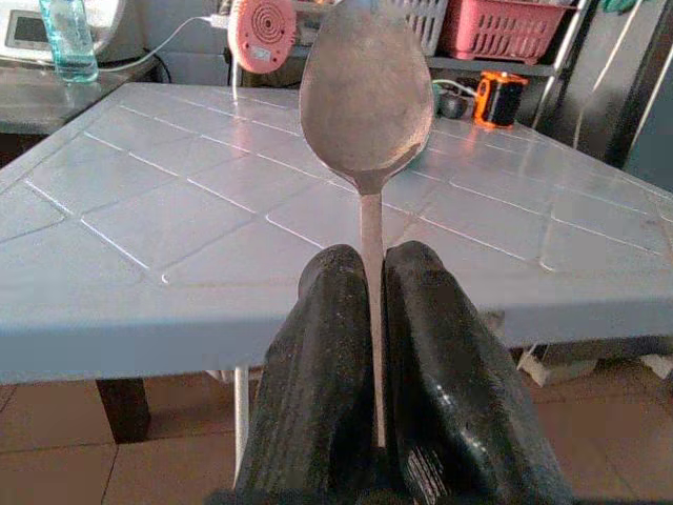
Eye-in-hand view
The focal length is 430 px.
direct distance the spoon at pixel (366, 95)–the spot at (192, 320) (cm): 17.2
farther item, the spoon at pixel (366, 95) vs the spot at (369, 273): spoon at pixel (366, 95)
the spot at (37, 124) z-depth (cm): 56.1
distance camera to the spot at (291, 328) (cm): 7.0
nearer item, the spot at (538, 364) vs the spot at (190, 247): spot at (190, 247)
